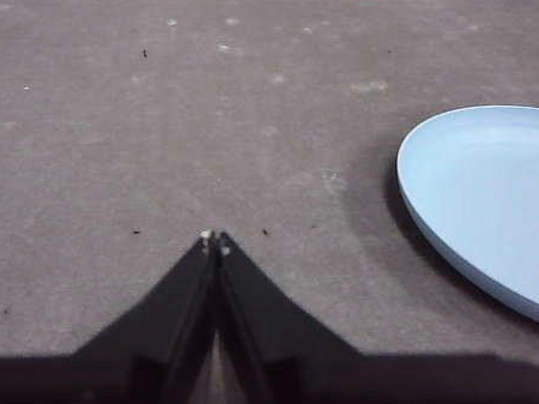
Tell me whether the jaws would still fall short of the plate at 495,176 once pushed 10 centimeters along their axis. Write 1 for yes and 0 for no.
1
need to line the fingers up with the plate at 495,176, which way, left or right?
right
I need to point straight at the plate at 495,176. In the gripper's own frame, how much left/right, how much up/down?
18.2 centimeters right / 7.4 centimeters down
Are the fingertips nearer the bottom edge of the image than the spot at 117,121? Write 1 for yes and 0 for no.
1
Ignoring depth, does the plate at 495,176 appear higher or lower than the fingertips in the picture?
higher
